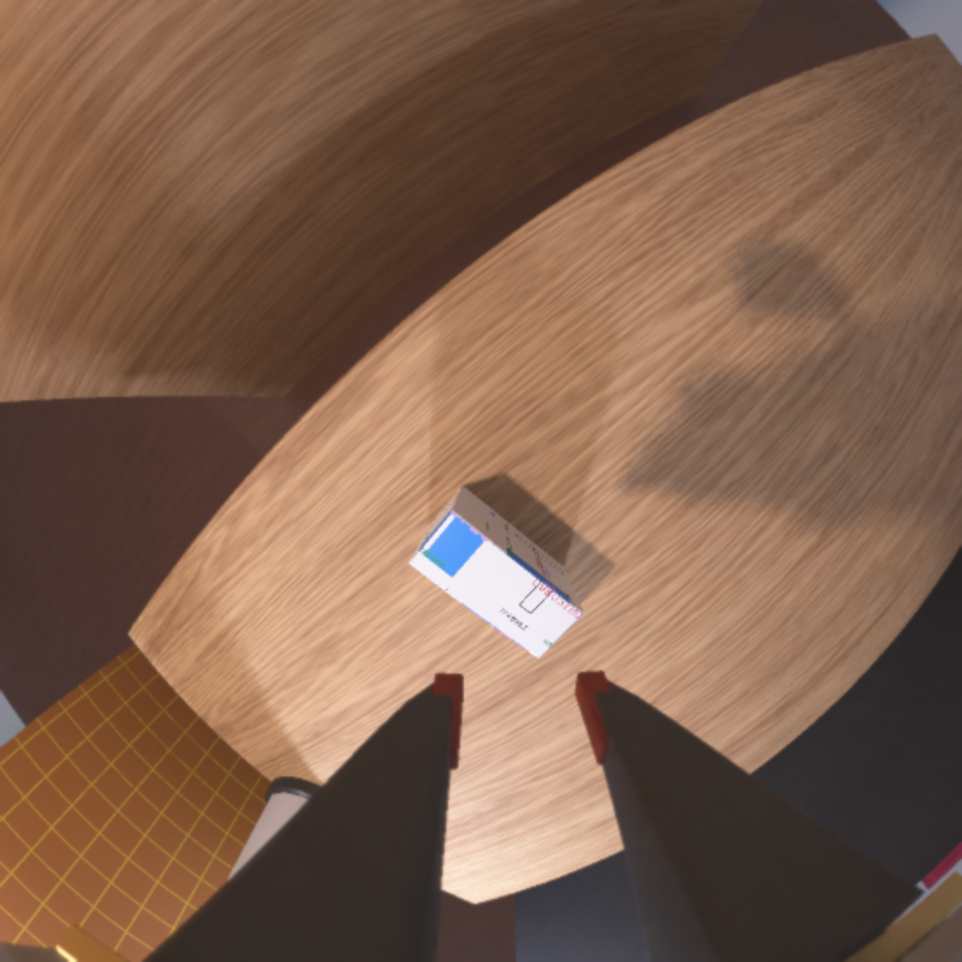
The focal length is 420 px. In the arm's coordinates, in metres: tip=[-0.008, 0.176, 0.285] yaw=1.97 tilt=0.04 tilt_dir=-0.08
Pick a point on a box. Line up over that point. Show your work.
Box: pixel (497, 572)
Spot straight below the gripper: (503, 512)
Offset right in the picture ≈ -0.004 m
Offset up in the picture ≈ -0.015 m
Picture right, in the arm's axes = (cos(yaw), sin(yaw)) = (cos(1.97), sin(1.97)) = (-0.389, 0.921)
Picture up, in the arm's axes = (-sin(yaw), cos(yaw)) = (-0.921, -0.389)
Move = offset right · picture right + offset up · picture up = -0.004 · (-0.389, 0.921) + (-0.015) · (-0.921, -0.389) = (0.015, 0.002) m
Goal = tip + move = (-0.008, 0.176) + (0.015, 0.002) = (0.007, 0.178) m
Length of the move = √(0.015² + 0.002²) = 0.015 m
Lined up to begin with (within 0.02 m)? 0.015 < 0.02, so yes
